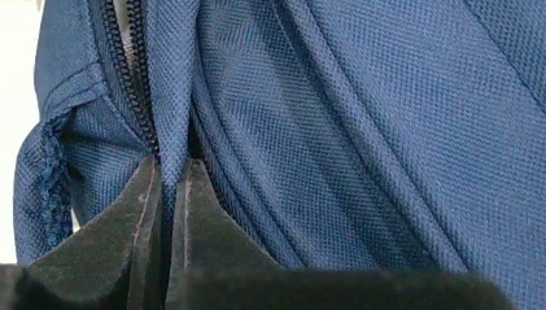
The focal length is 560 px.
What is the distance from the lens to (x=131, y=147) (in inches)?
5.34

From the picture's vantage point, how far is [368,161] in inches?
4.94

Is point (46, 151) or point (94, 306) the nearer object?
point (94, 306)

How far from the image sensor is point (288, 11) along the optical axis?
0.129m

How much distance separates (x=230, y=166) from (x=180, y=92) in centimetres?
2.2

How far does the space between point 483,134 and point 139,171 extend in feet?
0.247

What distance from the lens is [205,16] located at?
0.139m

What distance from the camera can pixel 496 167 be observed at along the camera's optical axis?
12.3cm

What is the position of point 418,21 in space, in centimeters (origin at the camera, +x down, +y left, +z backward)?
(-2.9, -3.1, -12.6)

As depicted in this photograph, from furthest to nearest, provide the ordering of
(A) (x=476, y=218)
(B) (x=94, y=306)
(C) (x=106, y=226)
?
(A) (x=476, y=218) > (C) (x=106, y=226) > (B) (x=94, y=306)

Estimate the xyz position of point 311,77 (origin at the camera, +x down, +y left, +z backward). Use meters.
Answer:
(-0.018, -0.009, -0.131)

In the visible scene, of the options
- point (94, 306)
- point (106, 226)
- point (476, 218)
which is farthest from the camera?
point (476, 218)

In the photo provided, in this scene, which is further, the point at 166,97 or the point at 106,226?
the point at 166,97

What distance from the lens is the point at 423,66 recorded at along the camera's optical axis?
125mm

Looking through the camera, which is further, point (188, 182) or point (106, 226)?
point (188, 182)

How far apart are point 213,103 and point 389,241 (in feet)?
0.169

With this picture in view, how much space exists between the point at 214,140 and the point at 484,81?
0.200 feet

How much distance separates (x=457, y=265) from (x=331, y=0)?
6.1 cm

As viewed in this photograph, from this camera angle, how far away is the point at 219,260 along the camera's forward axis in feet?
0.274

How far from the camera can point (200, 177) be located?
12.9cm

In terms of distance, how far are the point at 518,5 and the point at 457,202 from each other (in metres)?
0.043

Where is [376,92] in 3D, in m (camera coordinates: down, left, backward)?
(-0.014, -0.022, -0.124)

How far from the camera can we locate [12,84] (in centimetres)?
18.2
